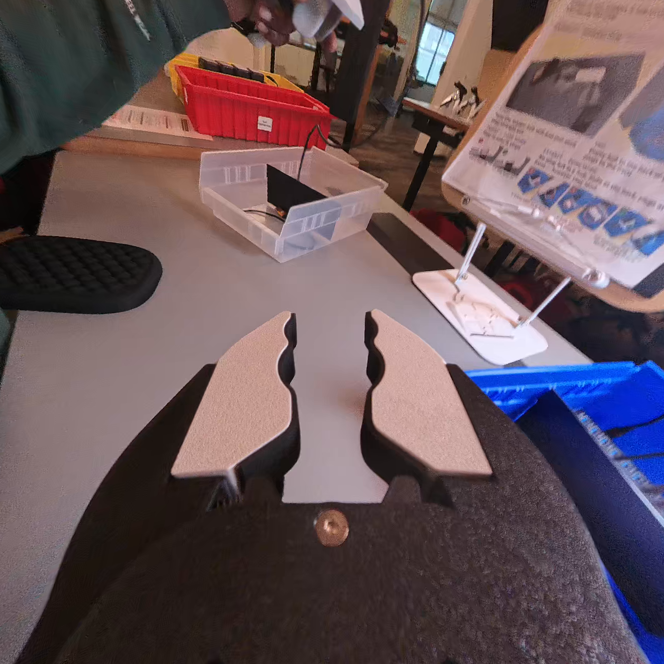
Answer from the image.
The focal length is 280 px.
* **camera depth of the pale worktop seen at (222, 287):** 15.8 inches
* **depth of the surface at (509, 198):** 15.1 inches
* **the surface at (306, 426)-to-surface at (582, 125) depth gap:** 1.7 inches
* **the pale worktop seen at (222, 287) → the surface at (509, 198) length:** 16.6 inches
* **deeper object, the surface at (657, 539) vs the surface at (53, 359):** the surface at (53, 359)
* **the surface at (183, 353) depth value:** 12.3 inches
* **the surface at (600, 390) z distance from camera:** 13.7 inches
